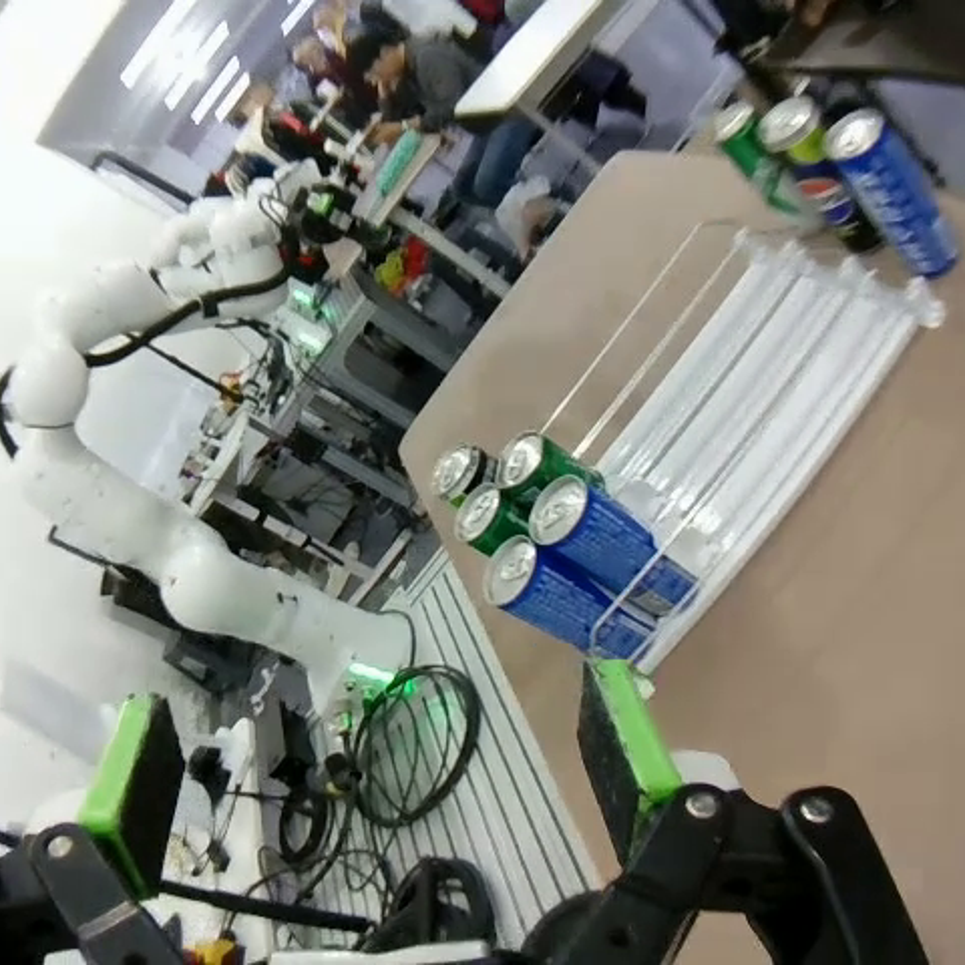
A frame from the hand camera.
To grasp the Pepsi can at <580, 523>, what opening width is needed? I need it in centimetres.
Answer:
4.9 cm
